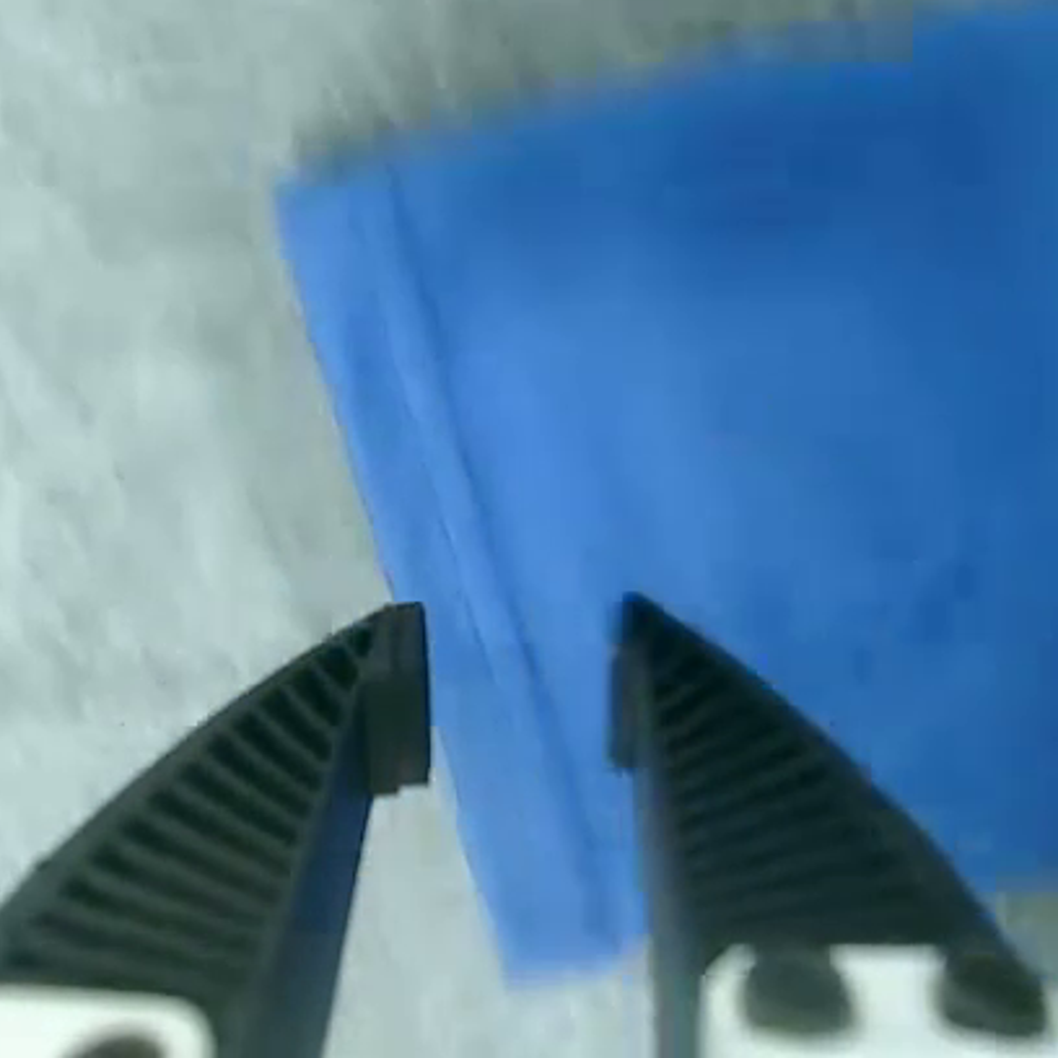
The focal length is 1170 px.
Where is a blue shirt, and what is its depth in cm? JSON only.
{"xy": [836, 462], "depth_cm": 18.7}
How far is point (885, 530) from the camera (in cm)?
18.9
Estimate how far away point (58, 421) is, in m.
0.192
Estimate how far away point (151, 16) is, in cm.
17.8
